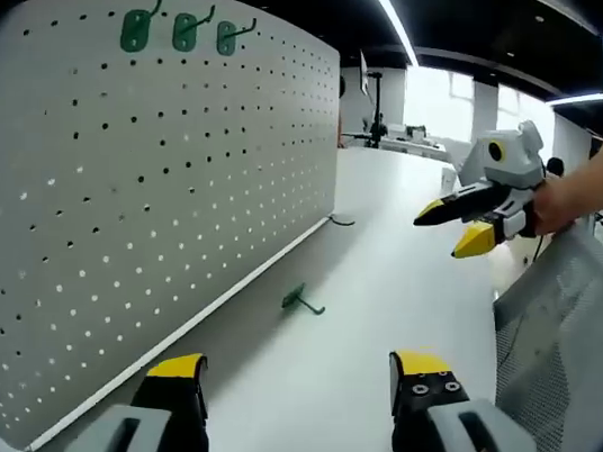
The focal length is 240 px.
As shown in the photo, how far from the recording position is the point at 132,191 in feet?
0.52

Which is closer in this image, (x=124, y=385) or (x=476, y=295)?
(x=124, y=385)

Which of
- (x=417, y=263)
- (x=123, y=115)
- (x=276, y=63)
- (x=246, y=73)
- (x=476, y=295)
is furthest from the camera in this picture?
(x=417, y=263)

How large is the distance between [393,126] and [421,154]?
74.3 centimetres

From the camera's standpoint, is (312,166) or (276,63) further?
(312,166)

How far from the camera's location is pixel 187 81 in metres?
0.17

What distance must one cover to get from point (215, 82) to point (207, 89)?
13mm

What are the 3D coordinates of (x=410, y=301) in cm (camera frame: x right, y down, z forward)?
(14.9, 10.1, 28.9)

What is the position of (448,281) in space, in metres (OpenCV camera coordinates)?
(0.237, 0.084, 0.323)

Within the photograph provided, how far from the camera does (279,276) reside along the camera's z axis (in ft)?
1.13

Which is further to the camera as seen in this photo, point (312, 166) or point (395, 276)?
point (312, 166)

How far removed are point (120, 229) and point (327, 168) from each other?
0.39 meters

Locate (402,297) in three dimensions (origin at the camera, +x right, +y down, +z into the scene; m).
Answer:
(0.140, 0.097, 0.298)

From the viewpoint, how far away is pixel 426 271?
0.35 meters

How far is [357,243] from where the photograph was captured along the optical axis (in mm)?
434

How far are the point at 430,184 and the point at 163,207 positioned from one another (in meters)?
0.96

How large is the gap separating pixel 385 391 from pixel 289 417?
0.305 ft

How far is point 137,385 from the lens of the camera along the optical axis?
0.526 ft

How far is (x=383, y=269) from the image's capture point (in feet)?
1.18

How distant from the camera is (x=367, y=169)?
1.05 meters

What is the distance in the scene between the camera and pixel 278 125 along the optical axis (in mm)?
303

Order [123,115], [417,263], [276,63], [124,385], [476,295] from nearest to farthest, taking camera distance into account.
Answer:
1. [123,115]
2. [124,385]
3. [276,63]
4. [476,295]
5. [417,263]

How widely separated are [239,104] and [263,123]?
4.9 centimetres
